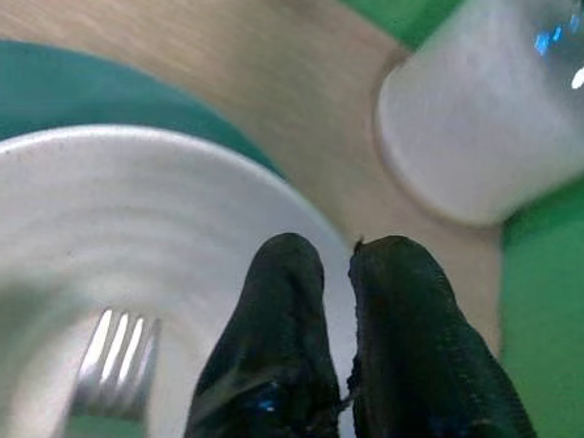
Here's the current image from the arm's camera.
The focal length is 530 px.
How far away from the viewer does point column 63, row 32 sit in cm? No need to be exact. 23 cm
How far away from the viewer does point column 534, row 180 sit in cm? No need to be exact. 25 cm
How far away from the viewer does point column 66, row 137 sit in cm? No need to be exact. 14 cm
How far away from the viewer does point column 466, row 109 sit in cm? No need to be exact. 24 cm
How far away from the viewer does point column 4, row 250 sit in cm? No need to be exact. 15 cm
How far away from the viewer does point column 397, row 103 sit in cm? No need to be exact. 27 cm
Compute the depth of point column 109, row 48 in camera coordinates. (in cm) No need to be exact. 24 cm
